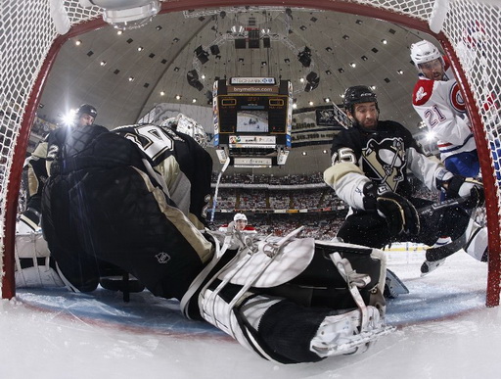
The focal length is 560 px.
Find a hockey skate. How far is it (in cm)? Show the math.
Pixel: (351, 321)
Opposite edges: (343, 354), (359, 273)
Size in pixels = sqrt((359 - 343)^2 + (354 - 273)^2) = 83 px
True size ≈ 23.7 cm
Distance = focal length * true size / size in pixels = 560 * 23.7 / 83 = 159.9 cm
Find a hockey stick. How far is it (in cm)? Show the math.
Pixel: (440, 206)
Opposite edges: (418, 213), (468, 199)
Size in pixels = sqrt((468 - 418)^2 + (213 - 199)^2) = 52 px
True size ≈ 29.7 cm
Distance = focal length * true size / size in pixels = 560 * 29.7 / 52 = 319.8 cm
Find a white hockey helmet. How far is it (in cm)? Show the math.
Pixel: (187, 128)
Opposite edges: (166, 118), (206, 138)
Size in pixels = sqrt((206 - 166)^2 + (138 - 118)^2) = 45 px
True size ≈ 26.3 cm
Distance = focal length * true size / size in pixels = 560 * 26.3 / 45 = 327.3 cm
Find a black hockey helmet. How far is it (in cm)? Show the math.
Pixel: (358, 96)
Opposite edges: (344, 99), (375, 93)
Size in pixels = sqrt((375 - 344)^2 + (99 - 93)^2) = 32 px
True size ≈ 17.7 cm
Distance = focal length * true size / size in pixels = 560 * 17.7 / 32 = 309.8 cm
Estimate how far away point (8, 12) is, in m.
2.398
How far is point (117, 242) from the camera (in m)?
2.070
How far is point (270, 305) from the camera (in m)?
1.729
